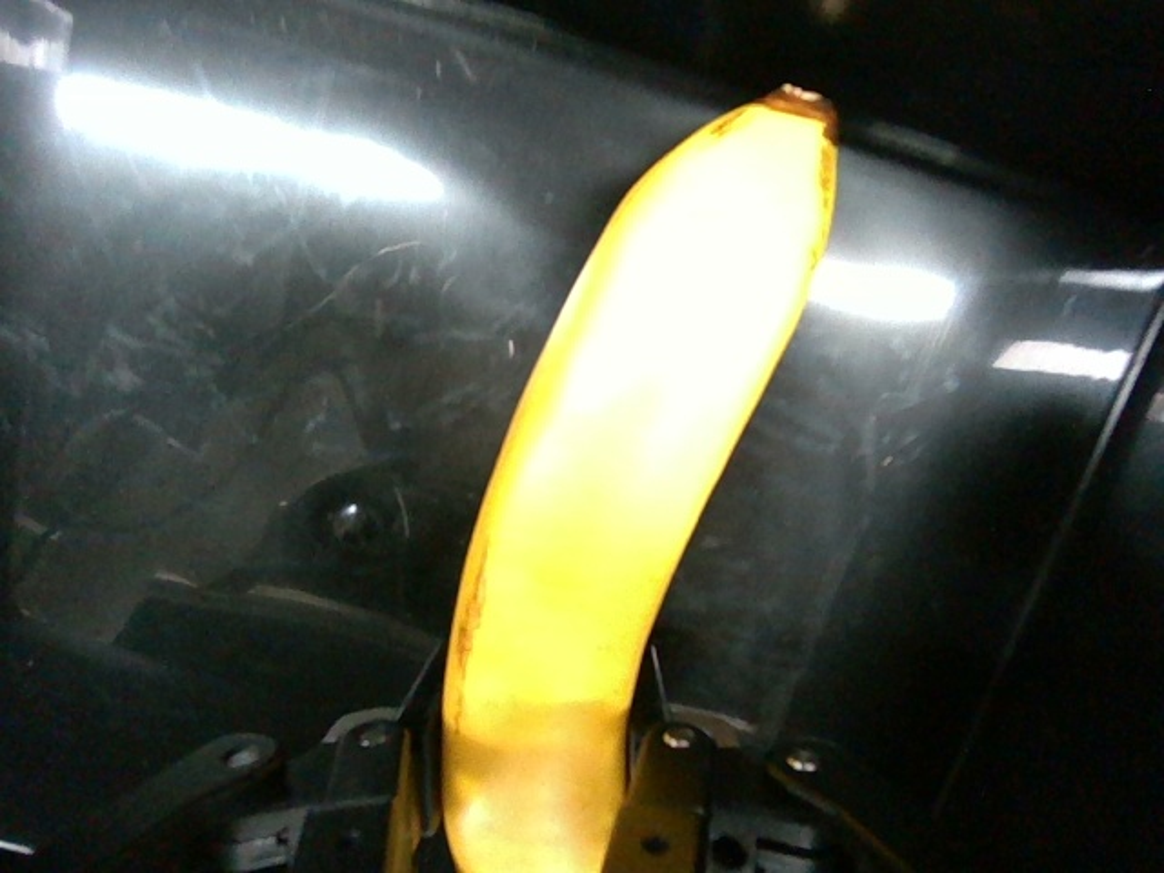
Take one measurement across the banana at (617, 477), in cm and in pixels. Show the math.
Real size ~ 3.6 cm
Edge pixels: (506, 438), (705, 508)
Apparent size = sqrt((705 - 506)**2 + (508 - 438)**2) = 211 px
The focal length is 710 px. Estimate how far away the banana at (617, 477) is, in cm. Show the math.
Distance = focal length * real size / apparent size = 710 * 3.6 / 211 = 12.1 cm
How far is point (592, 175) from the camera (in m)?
0.14
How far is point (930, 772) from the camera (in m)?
0.16
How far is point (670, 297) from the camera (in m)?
0.11
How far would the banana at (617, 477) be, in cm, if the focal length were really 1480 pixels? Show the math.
Distance = focal length * real size / apparent size = 1480 * 3.6 / 211 = 25.3 cm
